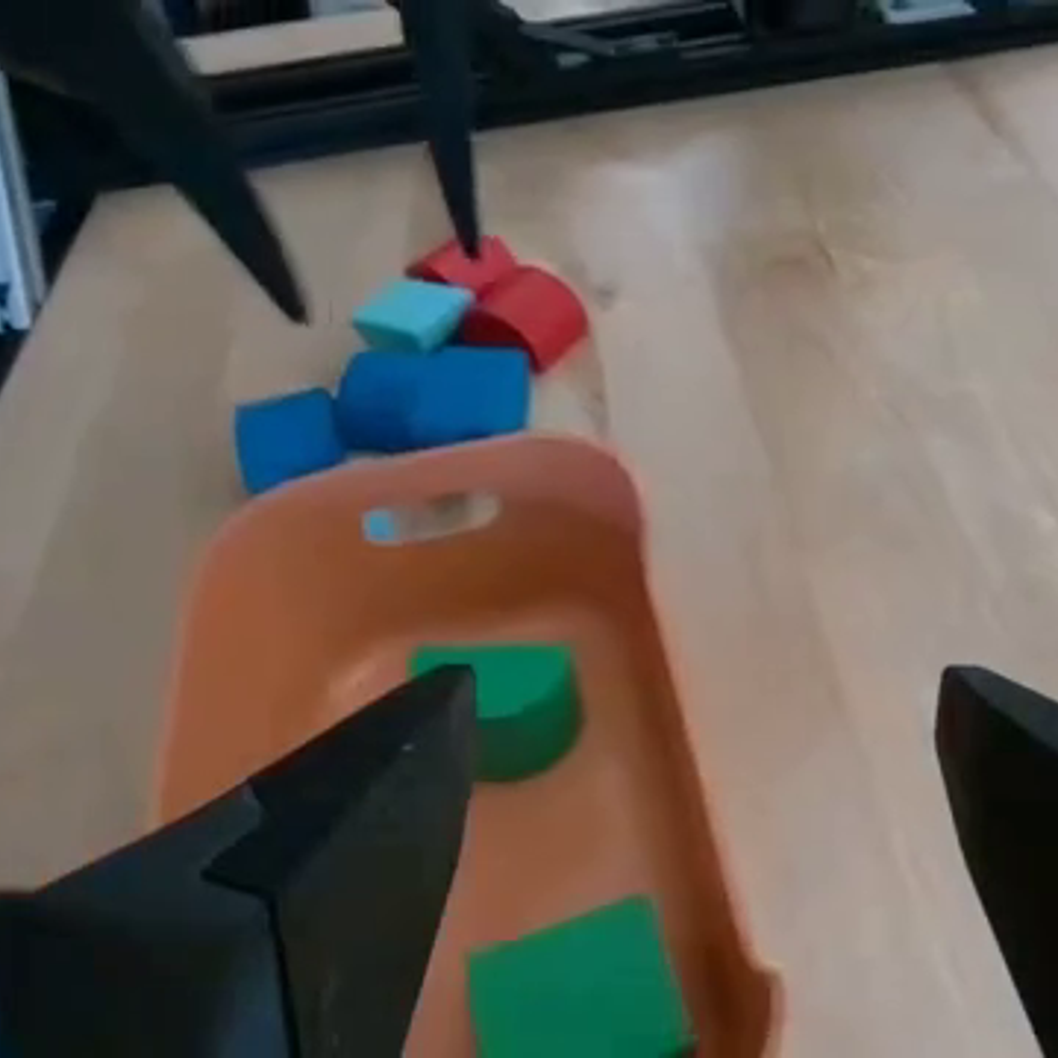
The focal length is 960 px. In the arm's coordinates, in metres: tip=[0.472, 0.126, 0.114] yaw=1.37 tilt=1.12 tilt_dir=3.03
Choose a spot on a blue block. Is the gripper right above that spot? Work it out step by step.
Blue block: at (407, 318)
Where the gripper would land: (757, 934)
Gap right in the image ≈ -0.102 m
Gap up in the image ≈ 0.221 m
Image right, in the arm's axes = (cos(yaw), sin(yaw)) = (cos(1.37), sin(1.37)) = (0.199, 0.980)
Image up, in the arm's axes = (-sin(yaw), cos(yaw)) = (-0.980, 0.199)
Move = gap right · image right + gap up · image up = -0.102 · (0.199, 0.980) + 0.221 · (-0.980, 0.199) = (-0.237, -0.056) m
New position = tip + move = (0.472, 0.126) + (-0.237, -0.056) = (0.235, 0.070) m
Distance to move = √((-0.237)² + (-0.056)²) = 0.244 m
Lined up (within 0.02 m)? 0.244 ≥ 0.02, so no
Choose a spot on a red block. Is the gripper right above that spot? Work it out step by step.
Red block: at (530, 310)
Where the gripper would land: (757, 934)
Gap right in the image ≈ -0.059 m
Gap up in the image ≈ 0.223 m
Image right, in the arm's axes = (cos(yaw), sin(yaw)) = (cos(1.37), sin(1.37)) = (0.199, 0.980)
Image up, in the arm's axes = (-sin(yaw), cos(yaw)) = (-0.980, 0.199)
Move = gap right · image right + gap up · image up = -0.059 · (0.199, 0.980) + 0.223 · (-0.980, 0.199) = (-0.230, -0.013) m
New position = tip + move = (0.472, 0.126) + (-0.230, -0.013) = (0.242, 0.113) m
Distance to move = √((-0.230)² + (-0.013)²) = 0.230 m
Lined up (within 0.02 m)? 0.230 ≥ 0.02, so no
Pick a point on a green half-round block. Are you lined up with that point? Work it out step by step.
Green half-round block: at (530, 718)
Where the gripper would land: (757, 934)
Gap right in the image ≈ -0.047 m
Gap up in the image ≈ 0.057 m
Image right, in the arm's axes = (cos(yaw), sin(yaw)) = (cos(1.37), sin(1.37)) = (0.199, 0.980)
Image up, in the arm's axes = (-sin(yaw), cos(yaw)) = (-0.980, 0.199)
Move = gap right · image right + gap up · image up = -0.047 · (0.199, 0.980) + 0.057 · (-0.980, 0.199) = (-0.065, -0.035) m
New position = tip + move = (0.472, 0.126) + (-0.065, -0.035) = (0.407, 0.091) m
Distance to move = √((-0.065)² + (-0.035)²) = 0.074 m
Lined up (within 0.02 m)? 0.074 ≥ 0.02, so no
